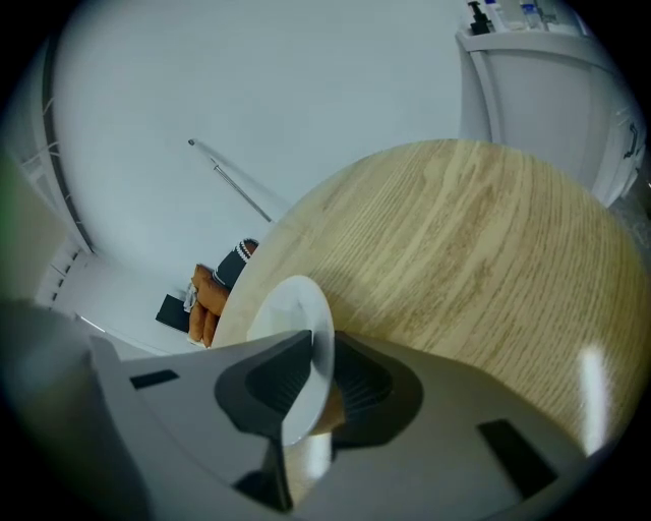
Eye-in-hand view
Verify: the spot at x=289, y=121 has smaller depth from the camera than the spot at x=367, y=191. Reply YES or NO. NO
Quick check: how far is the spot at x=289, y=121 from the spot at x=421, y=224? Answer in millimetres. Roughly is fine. 564
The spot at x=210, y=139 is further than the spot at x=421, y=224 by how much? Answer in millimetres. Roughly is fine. 322
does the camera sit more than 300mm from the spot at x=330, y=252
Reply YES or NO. NO
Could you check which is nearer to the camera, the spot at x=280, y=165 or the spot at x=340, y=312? spot at x=340, y=312
